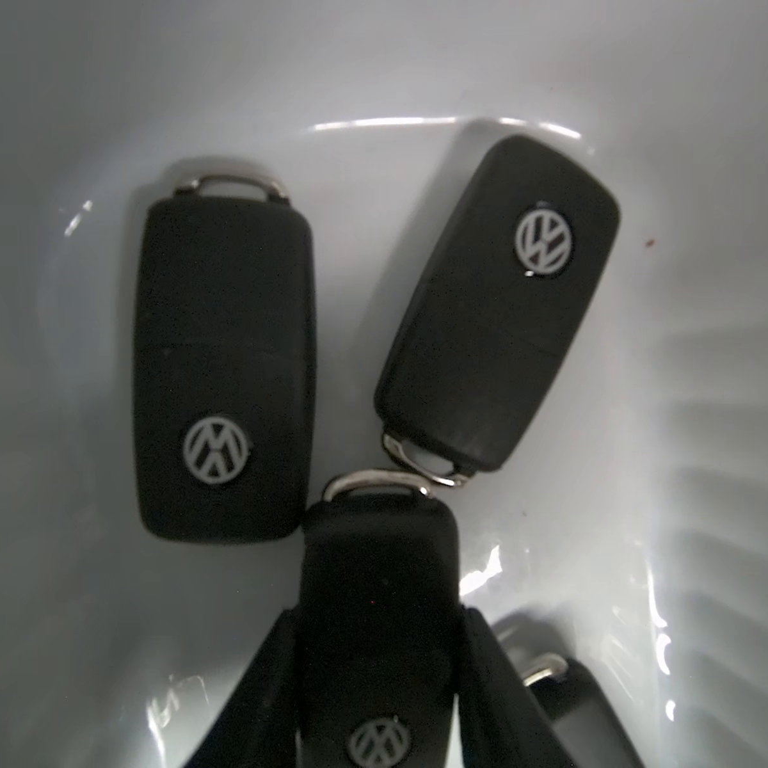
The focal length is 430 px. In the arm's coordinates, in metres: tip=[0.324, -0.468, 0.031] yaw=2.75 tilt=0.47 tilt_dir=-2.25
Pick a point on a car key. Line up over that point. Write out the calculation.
Car key: at (381, 552)
Where the gripper would land: (386, 629)
Gap right in the picture ≈ -0.003 m
Gap up in the picture ≈ 0.023 m
Picture right, in the arm's axes = (cos(yaw), sin(yaw)) = (cos(2.75), sin(2.75)) = (-0.924, 0.382)
Picture up, in the arm's axes = (-sin(yaw), cos(yaw)) = (-0.382, -0.924)
Move = gap right · picture right + gap up · picture up = -0.003 · (-0.924, 0.382) + 0.023 · (-0.382, -0.924) = (-0.006, -0.022) m
New position = tip + move = (0.324, -0.468) + (-0.006, -0.022) = (0.318, -0.490) m
Length of the move = √((-0.006)² + (-0.022)²) = 0.023 m
Lined up to begin with (within 0.02 m)? 0.023 ≥ 0.02, so no
